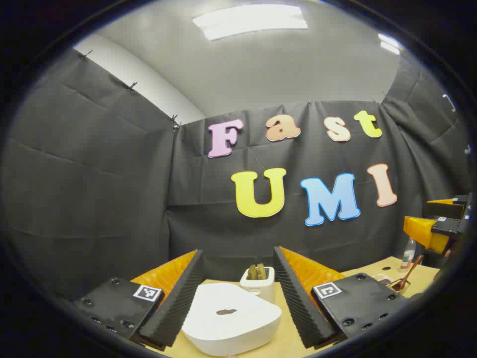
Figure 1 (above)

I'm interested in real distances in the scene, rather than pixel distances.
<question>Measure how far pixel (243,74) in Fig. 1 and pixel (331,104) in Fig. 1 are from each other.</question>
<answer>Approximately 179.9 centimeters.</answer>
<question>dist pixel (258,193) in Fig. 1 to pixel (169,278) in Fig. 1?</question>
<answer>Approximately 89.4 centimeters.</answer>
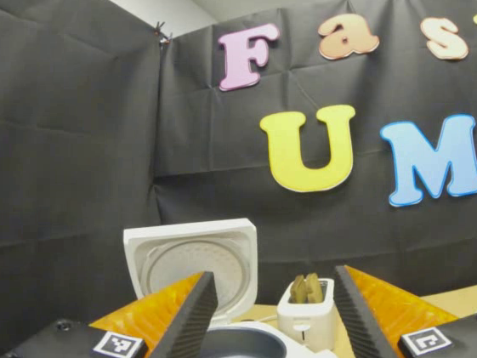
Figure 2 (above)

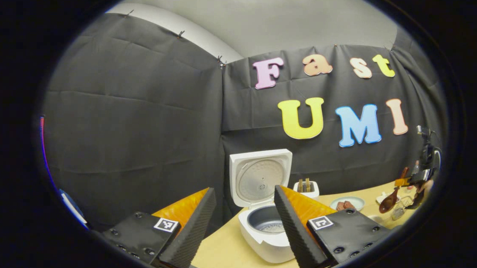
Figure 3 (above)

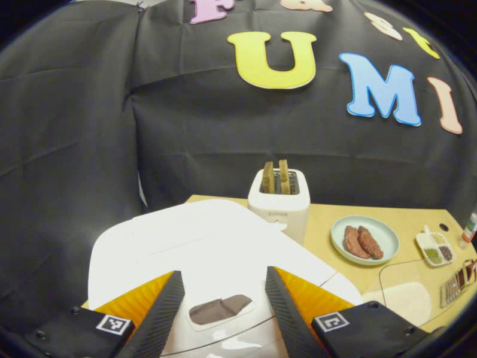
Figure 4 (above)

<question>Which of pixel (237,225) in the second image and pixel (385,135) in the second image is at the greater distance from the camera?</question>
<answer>Pixel (385,135) in the second image.</answer>
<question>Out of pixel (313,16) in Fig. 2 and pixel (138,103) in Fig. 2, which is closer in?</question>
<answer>Pixel (313,16) in Fig. 2.</answer>
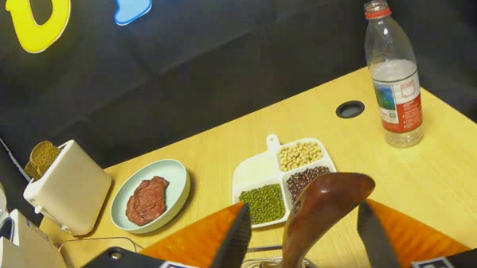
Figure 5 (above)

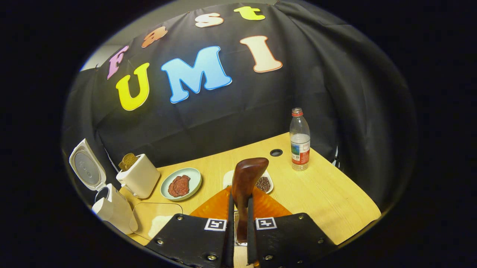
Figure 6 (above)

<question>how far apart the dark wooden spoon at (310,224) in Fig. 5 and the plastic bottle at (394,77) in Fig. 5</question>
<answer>Approximately 22.6 centimeters.</answer>
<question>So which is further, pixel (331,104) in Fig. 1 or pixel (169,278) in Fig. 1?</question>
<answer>Pixel (331,104) in Fig. 1.</answer>
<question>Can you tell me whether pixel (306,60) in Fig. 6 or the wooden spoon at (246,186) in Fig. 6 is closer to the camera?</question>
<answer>The wooden spoon at (246,186) in Fig. 6.</answer>
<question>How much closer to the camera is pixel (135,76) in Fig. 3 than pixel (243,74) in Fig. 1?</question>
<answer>152.0 centimeters.</answer>
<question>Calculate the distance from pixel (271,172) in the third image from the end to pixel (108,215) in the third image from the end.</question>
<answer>Approximately 75.4 centimeters.</answer>
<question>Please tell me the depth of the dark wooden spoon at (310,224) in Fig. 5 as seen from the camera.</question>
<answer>Approximately 11.1 centimeters.</answer>
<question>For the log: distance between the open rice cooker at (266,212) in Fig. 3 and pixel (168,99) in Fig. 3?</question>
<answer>Approximately 91.0 centimeters.</answer>
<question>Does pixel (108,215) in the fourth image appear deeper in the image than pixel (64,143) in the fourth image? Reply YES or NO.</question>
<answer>YES.</answer>
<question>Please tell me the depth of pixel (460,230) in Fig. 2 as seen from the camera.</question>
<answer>Approximately 64.3 centimeters.</answer>
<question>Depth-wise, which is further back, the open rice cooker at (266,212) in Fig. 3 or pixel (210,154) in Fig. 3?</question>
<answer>Pixel (210,154) in Fig. 3.</answer>
